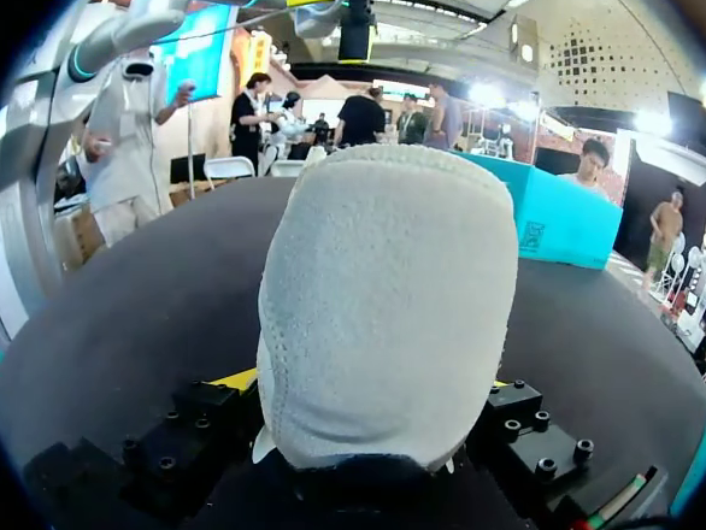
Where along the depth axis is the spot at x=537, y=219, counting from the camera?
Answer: 0.30m
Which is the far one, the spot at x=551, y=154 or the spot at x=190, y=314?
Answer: The spot at x=551, y=154
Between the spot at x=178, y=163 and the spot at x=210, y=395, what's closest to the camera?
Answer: The spot at x=210, y=395
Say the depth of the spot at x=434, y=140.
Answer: 2.35m
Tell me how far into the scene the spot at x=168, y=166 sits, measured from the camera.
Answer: 2.20m
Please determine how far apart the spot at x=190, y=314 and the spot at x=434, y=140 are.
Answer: 2.75m
